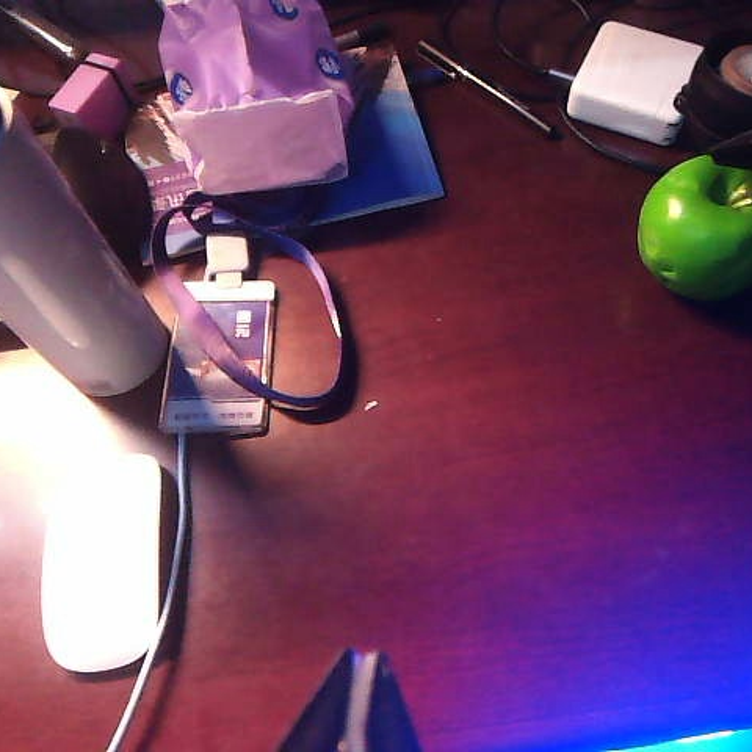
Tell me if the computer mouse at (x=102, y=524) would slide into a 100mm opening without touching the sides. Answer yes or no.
yes
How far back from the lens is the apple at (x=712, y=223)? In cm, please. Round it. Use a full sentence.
The range from the camera to the apple at (x=712, y=223) is 38cm.
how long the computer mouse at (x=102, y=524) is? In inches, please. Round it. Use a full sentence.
In the real world, the longest dimension of the computer mouse at (x=102, y=524) is about 4in.
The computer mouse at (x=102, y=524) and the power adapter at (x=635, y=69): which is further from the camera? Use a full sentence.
Comparing the power adapter at (x=635, y=69) and the computer mouse at (x=102, y=524), the more distant object is the power adapter.
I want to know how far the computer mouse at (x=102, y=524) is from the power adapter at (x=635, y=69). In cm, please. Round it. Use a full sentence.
Going straight from the computer mouse at (x=102, y=524) to the power adapter at (x=635, y=69) covers 45cm.
